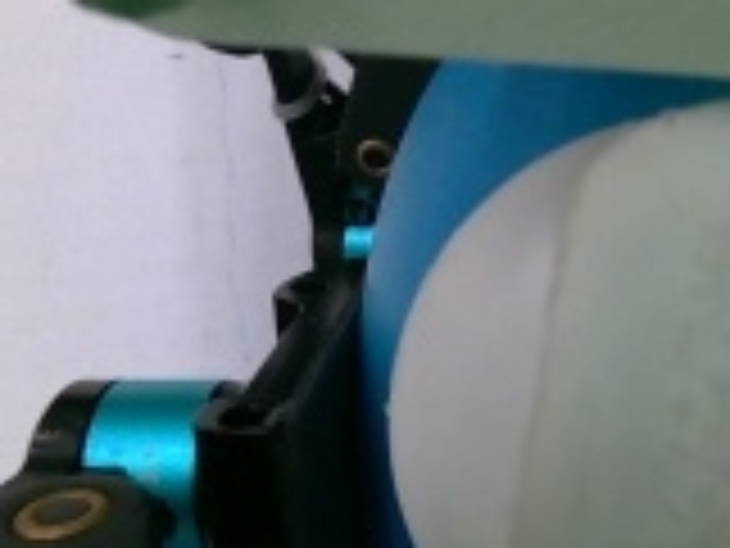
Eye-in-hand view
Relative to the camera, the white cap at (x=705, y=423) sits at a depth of 6.1 cm.
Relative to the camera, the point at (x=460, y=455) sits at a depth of 6.8 cm.
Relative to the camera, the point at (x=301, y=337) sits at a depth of 9.4 cm.
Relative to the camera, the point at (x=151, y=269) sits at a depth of 29.5 cm.
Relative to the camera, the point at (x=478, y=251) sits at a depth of 7.1 cm.
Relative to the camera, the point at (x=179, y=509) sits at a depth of 8.4 cm.
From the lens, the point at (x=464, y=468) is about 6.8 cm away.
